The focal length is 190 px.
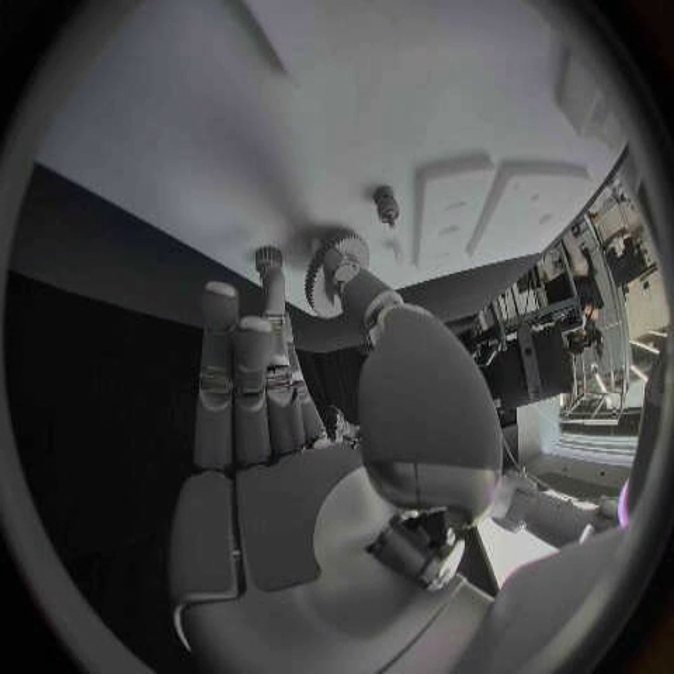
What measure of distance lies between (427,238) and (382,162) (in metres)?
0.079

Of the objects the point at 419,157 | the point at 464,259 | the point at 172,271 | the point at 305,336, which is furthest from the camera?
the point at 305,336

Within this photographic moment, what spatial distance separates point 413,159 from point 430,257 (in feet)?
0.361

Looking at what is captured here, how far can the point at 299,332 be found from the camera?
0.381m

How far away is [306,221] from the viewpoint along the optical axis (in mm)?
121

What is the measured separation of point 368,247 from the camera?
0.524ft

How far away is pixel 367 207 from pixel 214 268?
0.135 meters

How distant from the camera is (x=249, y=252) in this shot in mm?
136

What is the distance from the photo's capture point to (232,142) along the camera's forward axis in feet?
0.205

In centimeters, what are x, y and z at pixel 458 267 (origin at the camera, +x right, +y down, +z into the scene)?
(16.4, -7.1, 20.8)

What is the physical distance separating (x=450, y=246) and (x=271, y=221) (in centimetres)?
16.3

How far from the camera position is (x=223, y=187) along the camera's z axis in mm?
82

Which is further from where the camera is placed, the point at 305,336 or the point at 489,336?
the point at 489,336

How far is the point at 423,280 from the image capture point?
9.24 inches

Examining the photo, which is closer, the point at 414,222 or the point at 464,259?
the point at 414,222

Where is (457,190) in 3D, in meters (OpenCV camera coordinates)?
(0.082, -0.076, 0.094)

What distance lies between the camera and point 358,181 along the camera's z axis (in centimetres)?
9.7

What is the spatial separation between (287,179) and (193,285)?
0.140m

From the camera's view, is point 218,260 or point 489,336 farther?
point 489,336

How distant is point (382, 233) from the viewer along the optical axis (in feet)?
0.472

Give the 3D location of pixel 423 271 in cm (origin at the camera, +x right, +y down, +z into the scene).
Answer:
(11.1, -6.2, 21.0)

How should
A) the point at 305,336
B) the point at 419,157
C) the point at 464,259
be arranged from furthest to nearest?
the point at 305,336
the point at 464,259
the point at 419,157

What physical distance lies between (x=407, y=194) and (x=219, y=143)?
11.3 centimetres
